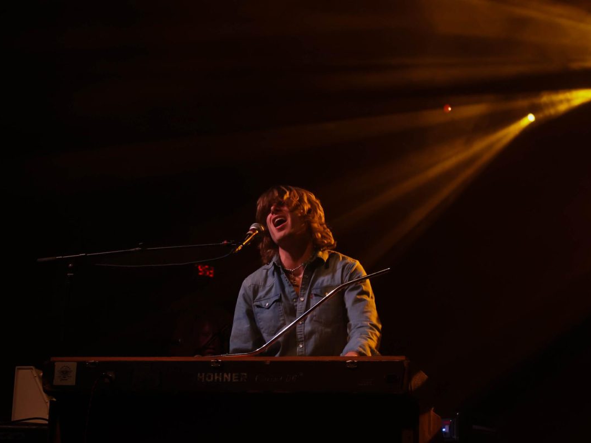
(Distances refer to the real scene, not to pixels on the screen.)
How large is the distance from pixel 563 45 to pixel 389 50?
4.99 feet

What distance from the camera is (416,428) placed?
5.47 feet

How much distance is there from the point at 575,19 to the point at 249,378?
172 inches

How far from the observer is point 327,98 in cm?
534

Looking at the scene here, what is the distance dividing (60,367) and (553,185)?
16.8 ft

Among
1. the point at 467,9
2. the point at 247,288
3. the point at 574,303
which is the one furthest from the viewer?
the point at 574,303

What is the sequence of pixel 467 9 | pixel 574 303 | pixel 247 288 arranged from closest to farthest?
1. pixel 247 288
2. pixel 467 9
3. pixel 574 303

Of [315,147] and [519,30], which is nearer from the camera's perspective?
[519,30]

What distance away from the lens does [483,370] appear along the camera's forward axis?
587cm

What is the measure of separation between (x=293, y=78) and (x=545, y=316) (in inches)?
132

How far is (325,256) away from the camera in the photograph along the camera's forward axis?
110 inches

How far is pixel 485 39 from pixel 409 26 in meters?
0.74

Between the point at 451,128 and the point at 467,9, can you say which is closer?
the point at 467,9

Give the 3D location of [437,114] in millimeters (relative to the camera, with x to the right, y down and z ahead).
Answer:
(1395, -1049, 5730)

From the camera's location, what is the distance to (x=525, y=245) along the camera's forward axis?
5.73m

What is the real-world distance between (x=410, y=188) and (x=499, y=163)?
0.91 m

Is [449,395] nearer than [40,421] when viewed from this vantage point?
No

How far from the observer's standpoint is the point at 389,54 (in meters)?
4.95

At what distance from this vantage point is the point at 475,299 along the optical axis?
5859 millimetres

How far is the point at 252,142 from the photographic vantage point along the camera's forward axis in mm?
5712

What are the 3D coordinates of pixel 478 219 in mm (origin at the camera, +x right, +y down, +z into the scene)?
(1867, -20, 5933)

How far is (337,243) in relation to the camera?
6309mm

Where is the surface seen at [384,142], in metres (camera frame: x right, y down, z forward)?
(0.89, -0.79, 5.84)
